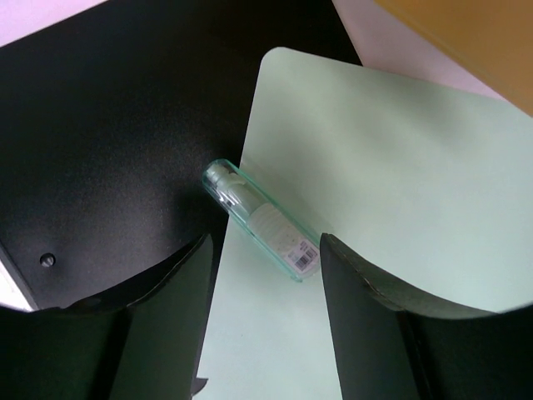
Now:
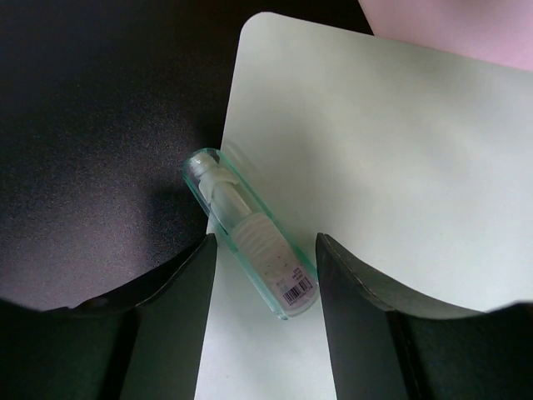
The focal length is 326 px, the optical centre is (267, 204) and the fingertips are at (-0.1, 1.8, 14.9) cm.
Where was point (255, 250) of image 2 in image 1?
[267, 232]
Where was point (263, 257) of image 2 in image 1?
[275, 237]
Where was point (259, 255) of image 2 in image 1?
[271, 235]
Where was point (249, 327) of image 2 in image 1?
[264, 291]
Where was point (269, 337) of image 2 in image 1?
[282, 298]
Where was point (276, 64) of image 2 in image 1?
[286, 89]
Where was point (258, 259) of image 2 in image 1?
[271, 239]
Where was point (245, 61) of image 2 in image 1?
[262, 88]
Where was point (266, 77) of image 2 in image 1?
[279, 100]
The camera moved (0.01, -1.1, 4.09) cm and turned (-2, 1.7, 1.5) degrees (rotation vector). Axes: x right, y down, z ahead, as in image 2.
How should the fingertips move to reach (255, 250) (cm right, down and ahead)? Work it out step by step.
Match in image 1: (267, 232)
Lens distortion: small
With the camera's turn undone = (267, 232) rotated by (2, -1.7, -1.5) degrees = (258, 221)
Parallax in y = 221 − 250 = -29 px
Pixels from centre = 221 − 204 = 17 px
Depth = (focal length × move down − pixels from centre × move ahead) / parallax = (326 × (-1.1) − 17 × 4.09) / (-29) = (-358.6 − 69.53) / (-29) = -428.13 / (-29) = 14.8 cm
Right of the camera = (x − centre x) × depth / focal length = (255 − 267) × 14.8 / 326 = -0.5 cm
Down from the camera = (y − centre y) × depth / focal length = (250 − 204) × 14.8 / 326 = 2.1 cm
Offset = (right, down, depth) − fingertips = (-0.5, 2.1, 14.8) − (-0.1, 1.8, 14.9) = (-0.4, 0.3, -0.1) cm
Would closing now pinch that exact spot? yes
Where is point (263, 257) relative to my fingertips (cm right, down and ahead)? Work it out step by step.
Match in image 1: (275, 237)
Lens distortion: small
With the camera's turn undone = (275, 237) rotated by (2, -1.7, -1.5) degrees = (266, 225)
Parallax in y = 225 − 257 = -32 px
Pixels from centre = 225 − 204 = 21 px
Depth = (focal length × move down − pixels from centre × move ahead) / parallax = (326 × (-1.1) − 21 × 4.09) / (-32) = (-358.6 − 85.89) / (-32) = -444.49 / (-32) = 13.9 cm
Right of the camera = (x − centre x) × depth / focal length = (263 − 267) × 13.9 / 326 = -0.2 cm
Down from the camera = (y − centre y) × depth / focal length = (257 − 204) × 13.9 / 326 = 2.3 cm
Offset = (right, down, depth) − fingertips = (-0.2, 2.3, 13.9) − (-0.1, 1.8, 14.9) = (-0.1, 0.5, -1.0) cm
Would closing now pinch that exact spot? yes
